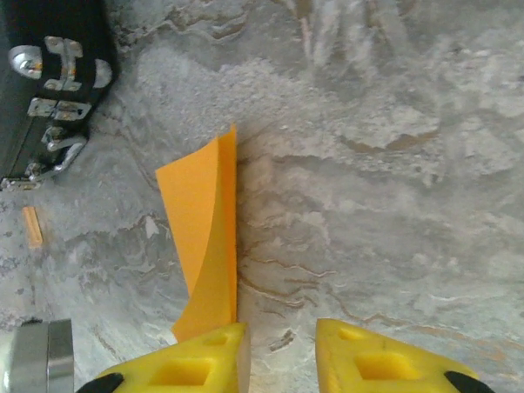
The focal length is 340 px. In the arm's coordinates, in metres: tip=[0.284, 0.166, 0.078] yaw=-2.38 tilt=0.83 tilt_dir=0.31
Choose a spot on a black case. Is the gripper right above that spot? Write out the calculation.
Black case: at (58, 69)
Spot straight below the gripper: (391, 281)
Offset right in the image ≈ -0.224 m
Offset up in the image ≈ 0.121 m
Image right, in the arm's axes = (cos(yaw), sin(yaw)) = (cos(-2.38), sin(-2.38)) = (-0.724, -0.690)
Image up, in the arm's axes = (-sin(yaw), cos(yaw)) = (0.690, -0.724)
Move = offset right · image right + offset up · image up = -0.224 · (-0.724, -0.690) + 0.121 · (0.690, -0.724) = (0.246, 0.067) m
Goal = tip + move = (0.284, 0.166) + (0.246, 0.067) = (0.530, 0.233) m
Distance to move = √(0.246² + 0.067²) = 0.255 m
Lined up (within 0.02 m)? 0.255 ≥ 0.02, so no
